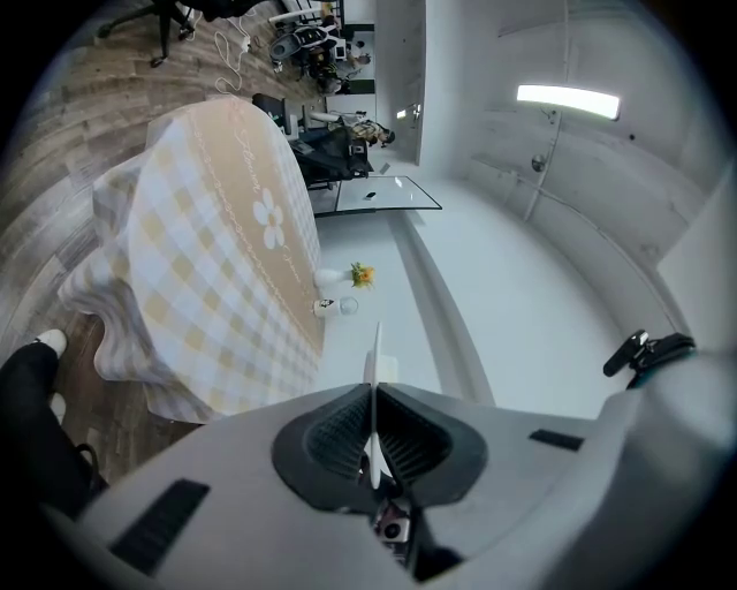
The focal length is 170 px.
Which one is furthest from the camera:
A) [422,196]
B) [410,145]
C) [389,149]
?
[389,149]

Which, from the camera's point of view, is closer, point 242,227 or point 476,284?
point 242,227

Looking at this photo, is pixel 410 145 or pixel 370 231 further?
pixel 410 145

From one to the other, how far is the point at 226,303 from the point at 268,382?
21.6cm

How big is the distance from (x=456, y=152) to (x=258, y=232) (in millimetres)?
3546

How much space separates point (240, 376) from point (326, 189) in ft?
6.715

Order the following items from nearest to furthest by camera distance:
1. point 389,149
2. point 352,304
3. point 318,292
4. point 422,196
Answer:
point 352,304
point 318,292
point 422,196
point 389,149

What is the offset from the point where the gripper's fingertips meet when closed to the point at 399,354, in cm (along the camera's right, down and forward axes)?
(13.7, 24.7, 76.7)

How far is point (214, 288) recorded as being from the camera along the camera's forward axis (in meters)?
0.237

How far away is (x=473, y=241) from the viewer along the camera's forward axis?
4.245 feet

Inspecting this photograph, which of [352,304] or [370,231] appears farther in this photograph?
[370,231]

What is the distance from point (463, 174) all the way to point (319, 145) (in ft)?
9.015

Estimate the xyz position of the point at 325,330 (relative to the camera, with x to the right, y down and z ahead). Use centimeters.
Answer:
(-26.1, 19.2, 96.9)

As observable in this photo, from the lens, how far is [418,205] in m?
1.352

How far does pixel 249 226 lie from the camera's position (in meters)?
0.343

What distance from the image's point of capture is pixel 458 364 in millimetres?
823

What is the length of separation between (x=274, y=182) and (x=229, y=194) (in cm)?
25.2

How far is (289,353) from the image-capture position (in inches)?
19.71

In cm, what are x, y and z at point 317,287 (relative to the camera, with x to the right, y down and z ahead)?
(-28.7, -4.9, 90.7)

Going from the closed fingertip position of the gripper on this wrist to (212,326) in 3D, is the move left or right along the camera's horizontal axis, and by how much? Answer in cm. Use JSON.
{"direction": "left", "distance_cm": 26.4}

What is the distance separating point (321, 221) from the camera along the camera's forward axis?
182.8cm

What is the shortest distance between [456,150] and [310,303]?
3483mm

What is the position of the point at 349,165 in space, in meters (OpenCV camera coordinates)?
(-0.169, -1.034, 1.178)

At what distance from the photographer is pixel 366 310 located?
105.7 cm

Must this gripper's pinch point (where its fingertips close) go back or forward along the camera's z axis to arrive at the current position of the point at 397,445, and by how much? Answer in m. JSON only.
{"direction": "back", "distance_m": 0.030}

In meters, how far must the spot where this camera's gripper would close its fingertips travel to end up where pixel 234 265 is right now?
0.351

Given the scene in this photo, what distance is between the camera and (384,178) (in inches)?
79.29
